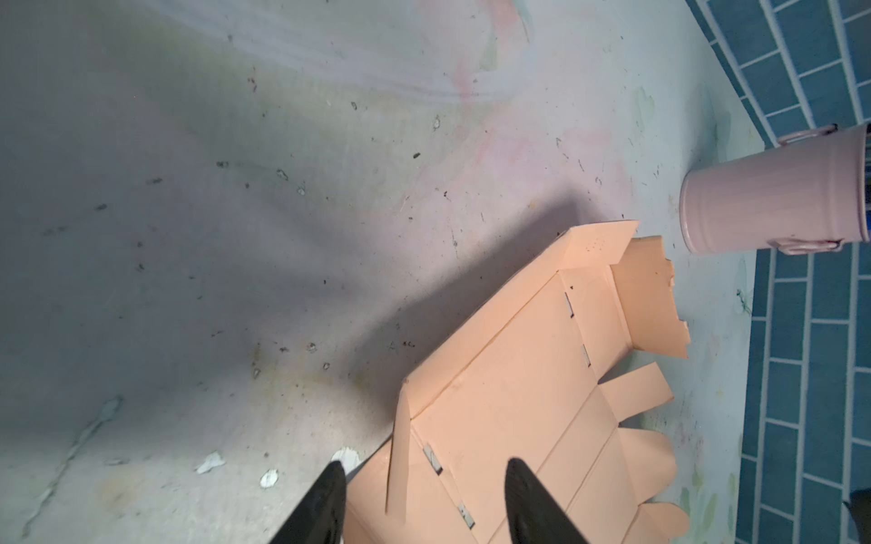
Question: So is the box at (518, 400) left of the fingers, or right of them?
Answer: right

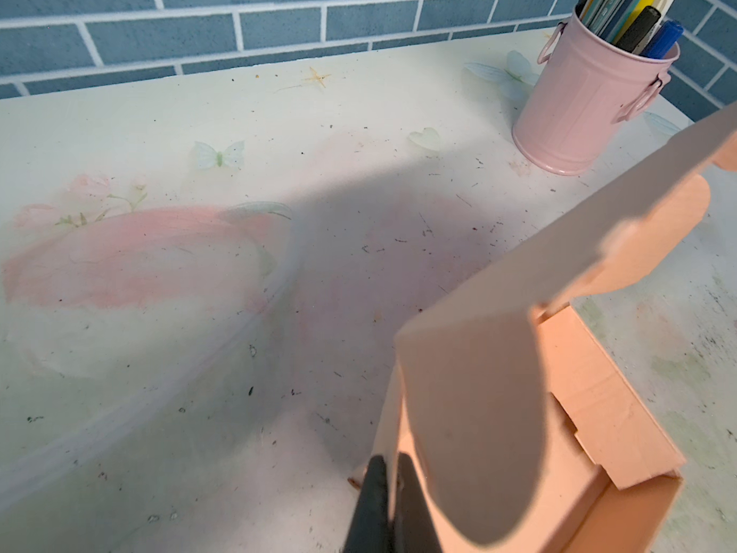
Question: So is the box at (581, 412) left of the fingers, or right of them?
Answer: right

